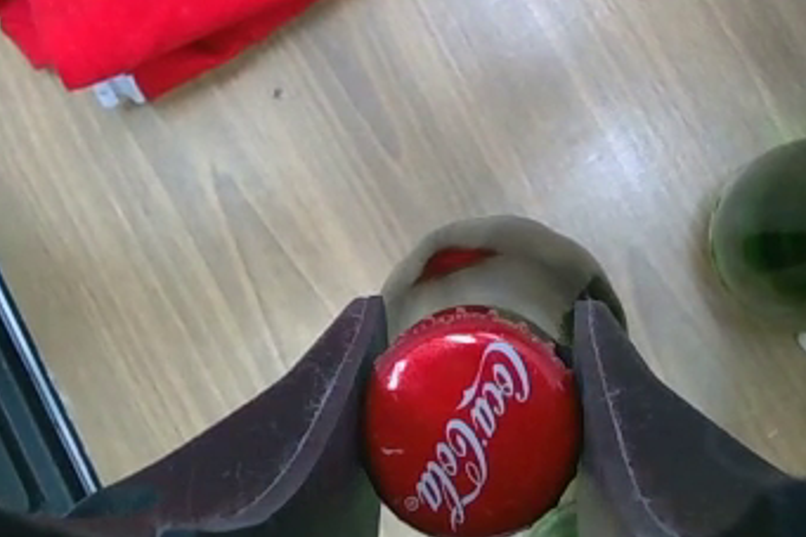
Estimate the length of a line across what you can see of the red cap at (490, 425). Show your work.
True span ~ 2.1 cm
Endpoints: (365, 425), (580, 425)
Span in the image = 580 - 365 = 215 px
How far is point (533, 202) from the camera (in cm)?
39.3
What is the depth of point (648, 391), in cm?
10.5
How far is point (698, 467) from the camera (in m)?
0.081
